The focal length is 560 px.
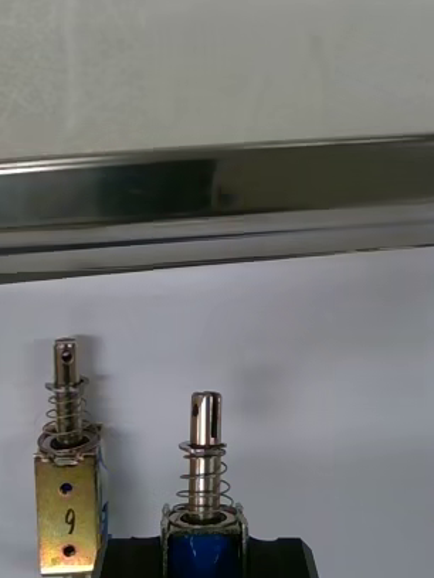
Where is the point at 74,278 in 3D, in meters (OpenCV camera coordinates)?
(-0.032, -0.002, 0.123)

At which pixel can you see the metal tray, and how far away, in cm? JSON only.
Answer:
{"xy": [223, 186], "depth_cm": 9.5}

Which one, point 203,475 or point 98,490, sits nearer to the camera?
point 203,475

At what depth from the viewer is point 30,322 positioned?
12.4 cm

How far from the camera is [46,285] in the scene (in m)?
0.123

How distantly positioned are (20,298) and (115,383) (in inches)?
1.14

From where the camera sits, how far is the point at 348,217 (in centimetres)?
10.6

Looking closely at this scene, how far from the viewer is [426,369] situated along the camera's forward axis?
13.9 cm

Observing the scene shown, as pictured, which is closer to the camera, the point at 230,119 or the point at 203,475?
the point at 203,475

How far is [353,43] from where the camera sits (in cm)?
12.3

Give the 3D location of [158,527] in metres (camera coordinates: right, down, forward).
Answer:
(-0.015, 0.060, 0.138)

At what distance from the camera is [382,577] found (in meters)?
0.150

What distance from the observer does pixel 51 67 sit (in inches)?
4.59

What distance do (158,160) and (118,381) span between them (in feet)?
0.191

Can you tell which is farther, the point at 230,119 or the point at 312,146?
the point at 230,119

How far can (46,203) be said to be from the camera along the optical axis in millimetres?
92

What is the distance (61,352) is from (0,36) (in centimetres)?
6.7
